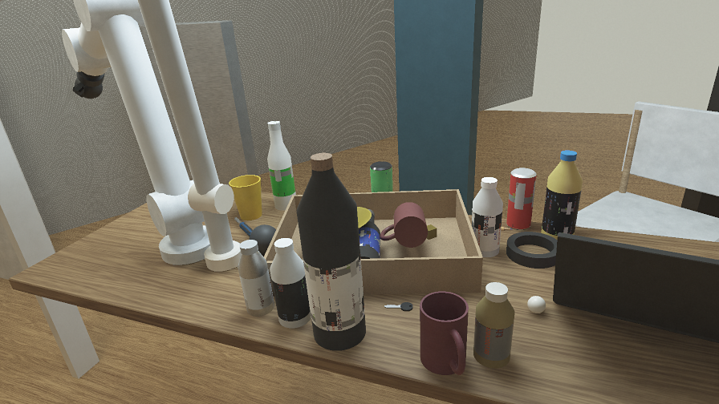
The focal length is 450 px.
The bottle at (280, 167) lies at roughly 45 in from the camera.
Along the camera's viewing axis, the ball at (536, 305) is 29 in out.
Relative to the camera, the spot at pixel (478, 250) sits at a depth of 32 in.
